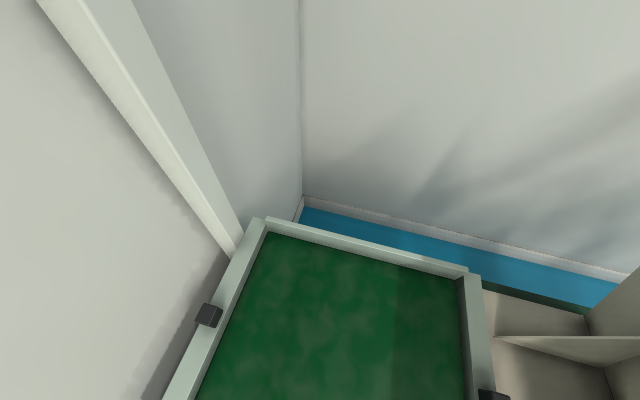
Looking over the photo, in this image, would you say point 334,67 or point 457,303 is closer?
point 457,303

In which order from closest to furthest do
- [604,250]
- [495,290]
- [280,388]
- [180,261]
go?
[280,388] < [180,261] < [495,290] < [604,250]

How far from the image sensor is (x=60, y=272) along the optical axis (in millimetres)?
226

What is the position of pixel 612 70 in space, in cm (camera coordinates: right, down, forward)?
(73.9, -32.7, 58.7)

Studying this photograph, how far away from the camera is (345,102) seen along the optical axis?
841 mm

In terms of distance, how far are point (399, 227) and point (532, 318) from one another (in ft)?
3.09

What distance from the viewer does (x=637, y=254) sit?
3.533 ft

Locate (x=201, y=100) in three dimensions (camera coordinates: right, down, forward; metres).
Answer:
(-0.184, -0.154, 0.360)

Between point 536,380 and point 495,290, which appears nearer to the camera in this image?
point 536,380

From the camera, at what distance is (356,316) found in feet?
1.41

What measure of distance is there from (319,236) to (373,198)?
2.671ft

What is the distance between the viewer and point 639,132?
68.1 cm

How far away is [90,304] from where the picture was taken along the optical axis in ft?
0.86

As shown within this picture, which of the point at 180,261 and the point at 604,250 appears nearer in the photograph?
the point at 180,261

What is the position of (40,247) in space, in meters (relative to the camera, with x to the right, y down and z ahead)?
(-0.248, 0.042, 0.206)

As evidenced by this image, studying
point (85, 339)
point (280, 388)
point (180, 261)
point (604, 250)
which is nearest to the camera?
point (85, 339)

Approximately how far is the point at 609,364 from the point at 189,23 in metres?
0.81

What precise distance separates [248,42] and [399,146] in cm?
67.3

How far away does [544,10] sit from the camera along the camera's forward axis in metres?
0.53

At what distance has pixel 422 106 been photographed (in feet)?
2.56

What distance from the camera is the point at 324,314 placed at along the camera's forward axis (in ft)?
1.40

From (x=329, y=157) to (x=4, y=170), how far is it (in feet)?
3.17

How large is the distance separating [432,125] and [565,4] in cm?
38.2
